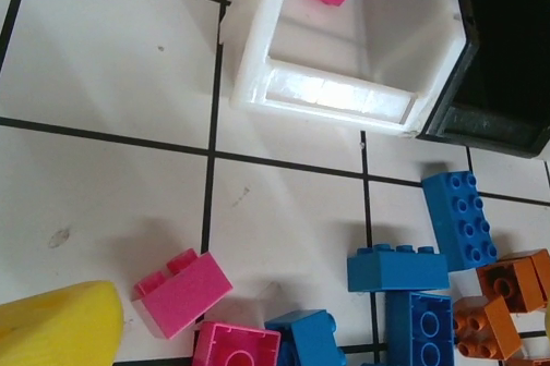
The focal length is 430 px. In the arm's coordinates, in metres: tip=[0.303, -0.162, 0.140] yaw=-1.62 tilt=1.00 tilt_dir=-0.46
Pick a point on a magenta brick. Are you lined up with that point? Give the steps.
Magenta brick: at (235, 360)
Spot straight below the gripper: (199, 317)
Offset right in the image ≈ 0.021 m
Offset up in the image ≈ -0.016 m
Image right, in the arm's axes = (cos(yaw), sin(yaw)) = (cos(-1.62), sin(-1.62)) = (-0.049, -0.999)
Image up, in the arm's axes = (-sin(yaw), cos(yaw)) = (0.999, -0.049)
Move = offset right · image right + offset up · image up = 0.021 · (-0.049, -0.999) + (-0.016) · (0.999, -0.049) = (-0.017, -0.020) m
New position = tip + move = (0.303, -0.162) + (-0.017, -0.020) = (0.286, -0.182) m
Length of the move = √((-0.017)² + (-0.020)²) = 0.026 m
Lined up (within 0.02 m)? 0.026 ≥ 0.02, so no
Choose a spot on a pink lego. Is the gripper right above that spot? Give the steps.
Pink lego: at (171, 301)
Spot straight below the gripper: (199, 317)
Offset right in the image ≈ -0.011 m
Offset up in the image ≈ 0.005 m
Image right, in the arm's axes = (cos(yaw), sin(yaw)) = (cos(-1.62), sin(-1.62)) = (-0.049, -0.999)
Image up, in the arm's axes = (-sin(yaw), cos(yaw)) = (0.999, -0.049)
Move = offset right · image right + offset up · image up = -0.011 · (-0.049, -0.999) + 0.005 · (0.999, -0.049) = (0.006, 0.011) m
New position = tip + move = (0.303, -0.162) + (0.006, 0.011) = (0.309, -0.151) m
Length of the move = √(0.006² + 0.011²) = 0.013 m
Lined up (within 0.02 m)? 0.013 < 0.02, so yes
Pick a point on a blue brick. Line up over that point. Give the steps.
Blue brick: at (455, 205)
Spot straight below the gripper: (199, 317)
Offset right in the image ≈ 0.159 m
Offset up in the image ≈ 0.071 m
Image right, in the arm's axes = (cos(yaw), sin(yaw)) = (cos(-1.62), sin(-1.62)) = (-0.049, -0.999)
Image up, in the arm's axes = (-sin(yaw), cos(yaw)) = (0.999, -0.049)
Move = offset right · image right + offset up · image up = 0.159 · (-0.049, -0.999) + 0.071 · (0.999, -0.049) = (0.063, -0.162) m
New position = tip + move = (0.303, -0.162) + (0.063, -0.162) = (0.366, -0.324) m
Length of the move = √(0.063² + (-0.162)²) = 0.174 m
Already lined up (within 0.02 m)? 0.174 ≥ 0.02, so no
